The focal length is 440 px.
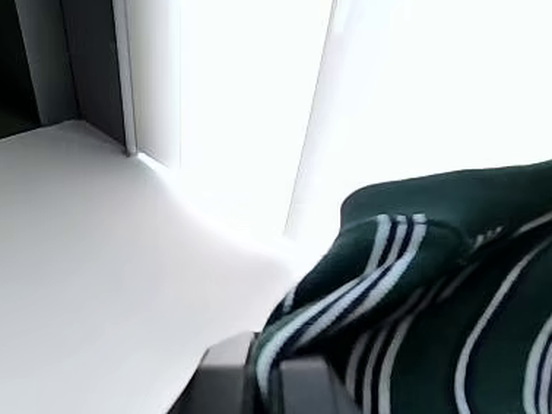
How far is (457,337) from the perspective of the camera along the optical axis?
0.099 meters

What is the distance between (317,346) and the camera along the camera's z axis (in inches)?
3.27

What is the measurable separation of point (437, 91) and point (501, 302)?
790mm

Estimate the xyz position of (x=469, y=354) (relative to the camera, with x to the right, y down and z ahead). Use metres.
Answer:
(0.044, 0.033, 0.097)

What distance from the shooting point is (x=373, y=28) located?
843 mm

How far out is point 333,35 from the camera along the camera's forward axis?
2.884 ft

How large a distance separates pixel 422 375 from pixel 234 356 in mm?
43

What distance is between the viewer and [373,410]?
0.084 m

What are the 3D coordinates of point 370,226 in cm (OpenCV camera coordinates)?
(2.2, 0.5, 10.4)

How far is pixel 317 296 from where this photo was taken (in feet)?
0.312

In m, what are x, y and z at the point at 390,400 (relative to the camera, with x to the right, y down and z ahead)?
(0.024, 0.039, 0.086)

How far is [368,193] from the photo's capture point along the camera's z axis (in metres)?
0.118

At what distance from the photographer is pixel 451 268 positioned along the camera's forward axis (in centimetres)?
10.4

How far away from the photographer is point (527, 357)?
0.101 metres
